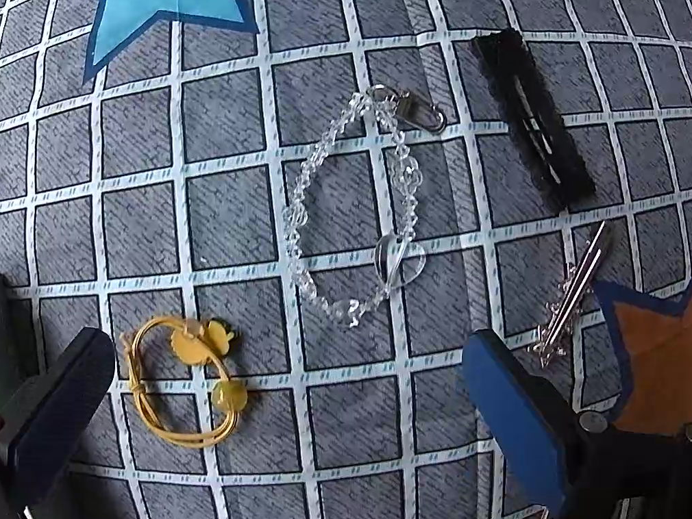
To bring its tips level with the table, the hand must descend 25mm.
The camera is 158mm above the table.
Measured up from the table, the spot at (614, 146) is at 0mm.
